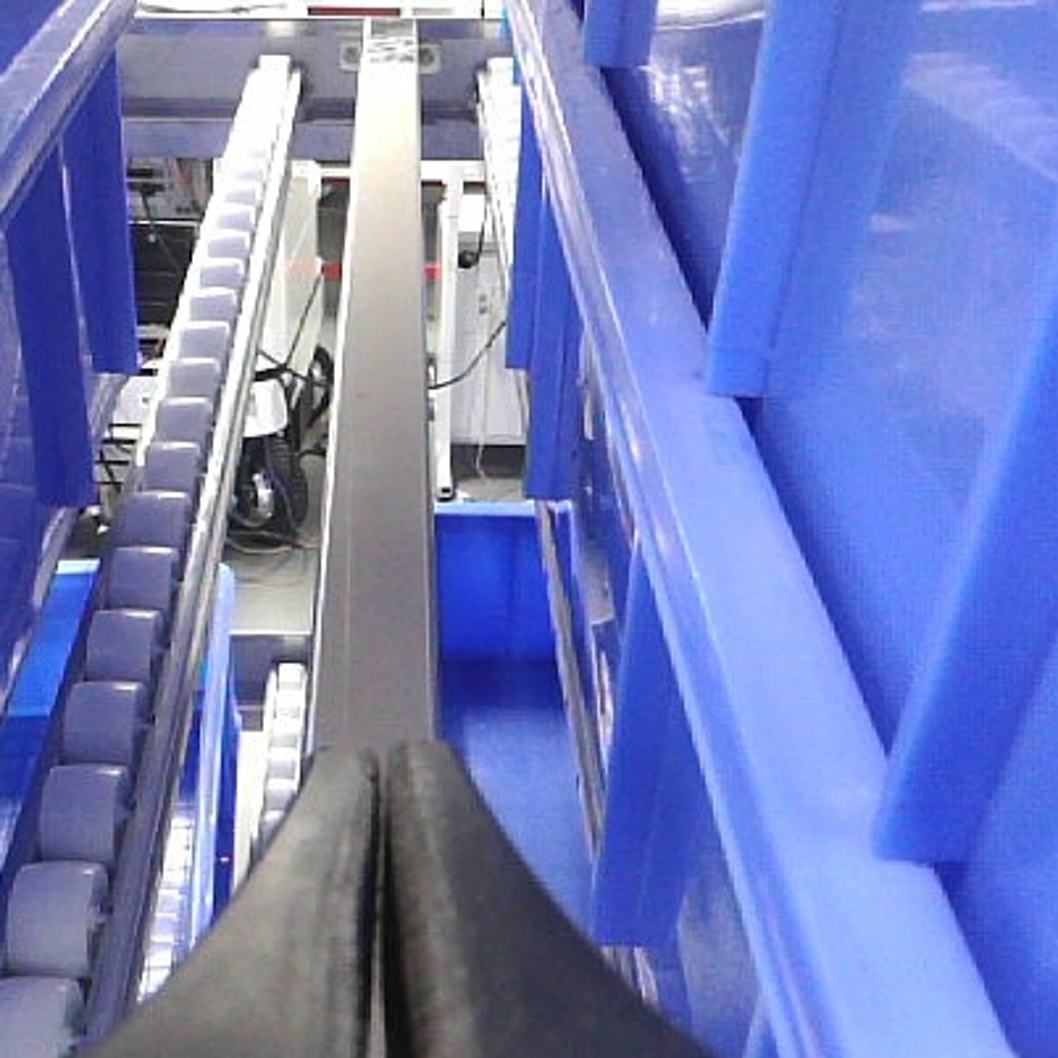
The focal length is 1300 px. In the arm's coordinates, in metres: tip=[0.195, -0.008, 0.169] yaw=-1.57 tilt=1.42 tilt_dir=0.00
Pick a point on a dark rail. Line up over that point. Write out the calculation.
Dark rail: pixel (385, 401)
Spot straight below the gripper: (374, 974)
Gap right in the image ≈ 0.010 m
Gap up in the image ≈ 0.393 m
Image right, in the arm's axes = (cos(yaw), sin(yaw)) = (cos(-1.57), sin(-1.57)) = (0.001, -1.000)
Image up, in the arm's axes = (-sin(yaw), cos(yaw)) = (1.000, 0.001)
Move = gap right * image right + gap up * image up = 0.010 * (0.001, -1.000) + 0.393 * (1.000, 0.001) = (0.393, -0.010) m
New position = tip + move = (0.195, -0.008) + (0.393, -0.010) = (0.588, -0.018) m
Distance to move = sqrt(0.393^2 + (-0.010)^2) = 0.393 m
Lined up to begin with (within 0.02 m)? 0.393 >= 0.02, so no
